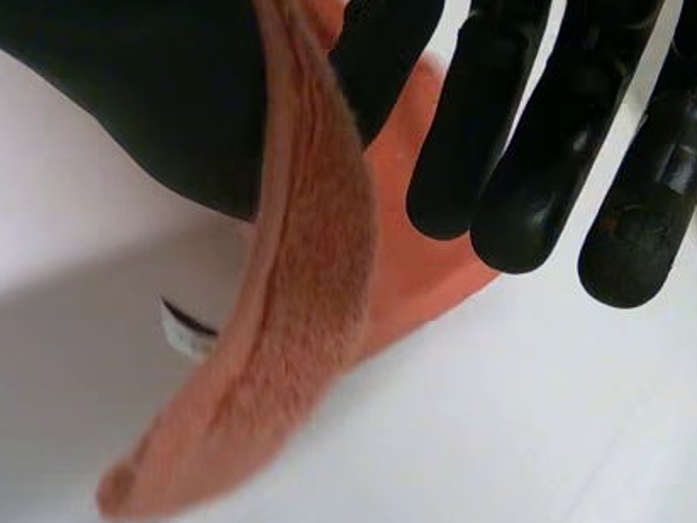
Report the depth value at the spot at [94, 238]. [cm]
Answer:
29 cm.
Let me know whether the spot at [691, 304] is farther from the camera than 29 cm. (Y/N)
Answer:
Y.
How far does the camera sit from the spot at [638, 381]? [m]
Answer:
0.50 m.
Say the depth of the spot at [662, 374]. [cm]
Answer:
53 cm.
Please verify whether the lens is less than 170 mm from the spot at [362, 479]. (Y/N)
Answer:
N.
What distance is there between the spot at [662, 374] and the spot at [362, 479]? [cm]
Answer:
34 cm.
